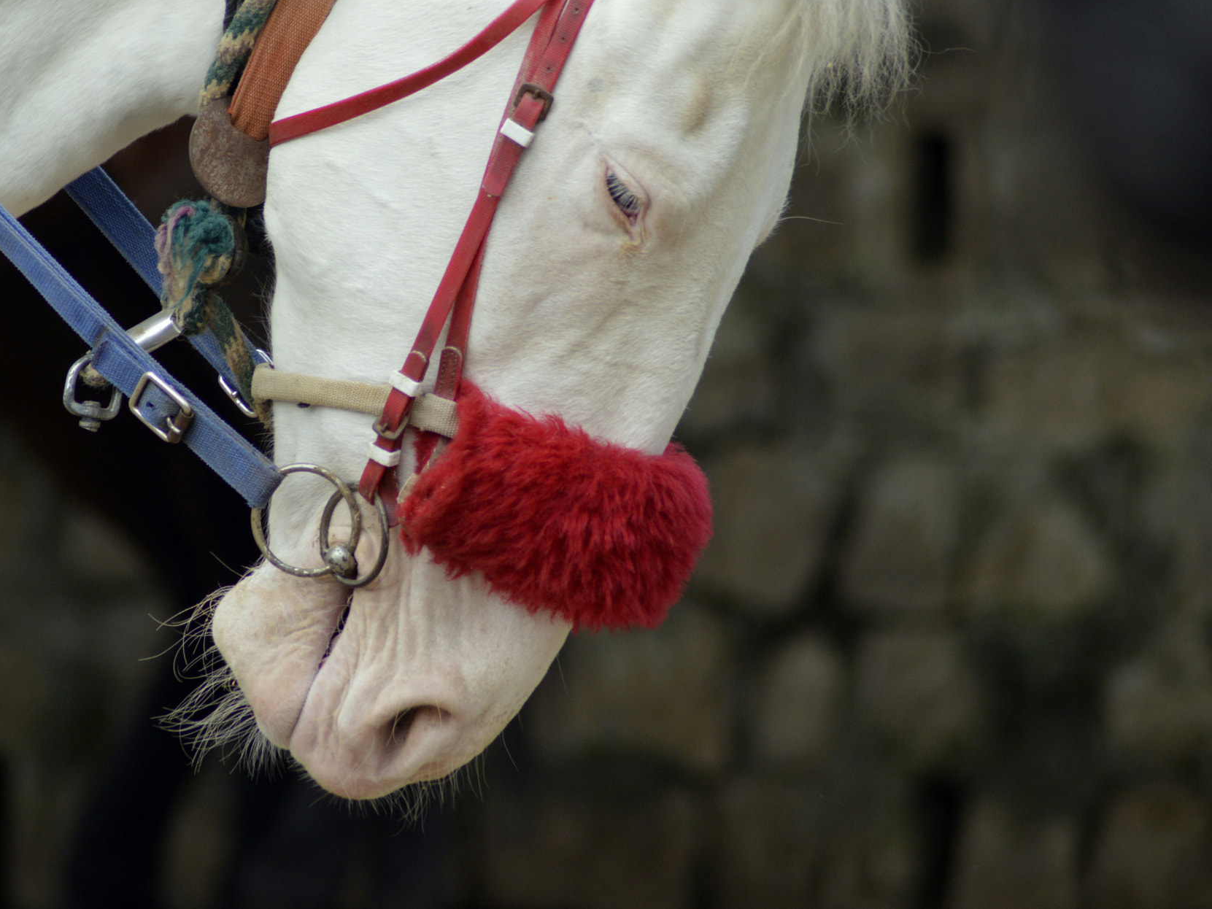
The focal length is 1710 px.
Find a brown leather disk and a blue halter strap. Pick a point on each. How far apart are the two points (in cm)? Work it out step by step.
Brown leather disk: at (228, 157), depth ≈ 98.7 cm
Blue halter strap: at (82, 307), depth ≈ 99.1 cm
Gap in the image plane ≈ 12.1 cm
Depth gap = 99.1 - 98.7 = 0.4 cm
Straight-line distance = √(gap in the image plane² + depth gap²) = √(12.1² + 0.4²) = 12.1 cm
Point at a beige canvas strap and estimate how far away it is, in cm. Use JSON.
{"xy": [352, 398], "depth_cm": 93.7}
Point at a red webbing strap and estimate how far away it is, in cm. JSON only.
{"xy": [426, 73], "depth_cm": 91.3}
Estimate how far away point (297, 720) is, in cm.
97.4
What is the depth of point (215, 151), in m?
0.985
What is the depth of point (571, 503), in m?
0.904
